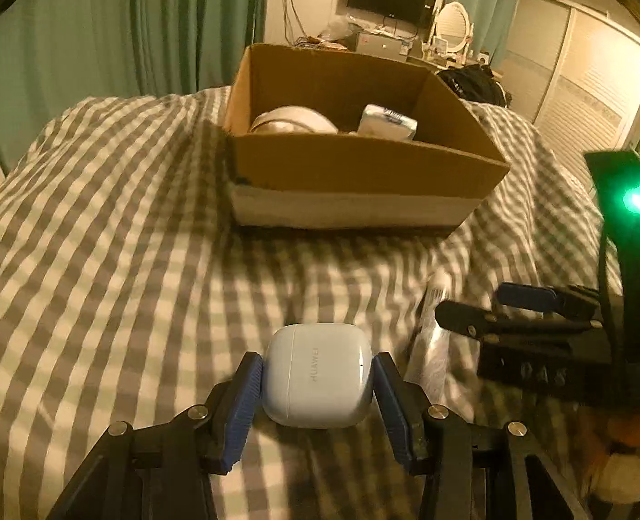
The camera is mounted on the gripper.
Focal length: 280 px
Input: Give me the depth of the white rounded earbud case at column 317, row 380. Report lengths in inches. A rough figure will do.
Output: 4 inches
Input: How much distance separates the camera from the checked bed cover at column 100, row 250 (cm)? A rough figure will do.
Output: 13 centimeters
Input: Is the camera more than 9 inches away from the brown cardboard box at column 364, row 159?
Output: no
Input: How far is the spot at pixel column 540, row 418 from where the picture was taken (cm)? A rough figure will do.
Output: 13 centimeters
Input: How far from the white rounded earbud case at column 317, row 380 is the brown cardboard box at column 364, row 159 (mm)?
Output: 132 millimeters
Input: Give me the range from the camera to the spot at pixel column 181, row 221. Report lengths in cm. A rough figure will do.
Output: 19 centimeters
